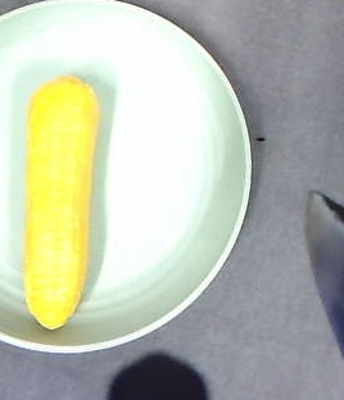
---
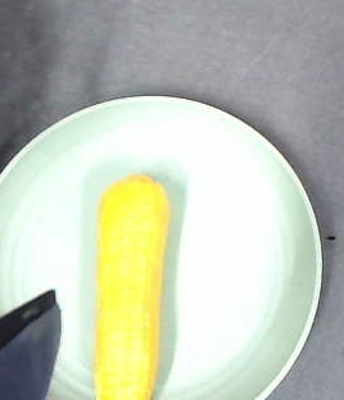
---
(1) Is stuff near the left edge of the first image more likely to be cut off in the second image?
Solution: no
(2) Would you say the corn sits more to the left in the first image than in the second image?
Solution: yes
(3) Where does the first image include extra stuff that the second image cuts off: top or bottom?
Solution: bottom
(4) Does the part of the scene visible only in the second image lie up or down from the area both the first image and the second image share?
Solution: up
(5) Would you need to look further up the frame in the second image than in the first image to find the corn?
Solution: no
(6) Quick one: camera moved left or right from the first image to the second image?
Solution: left
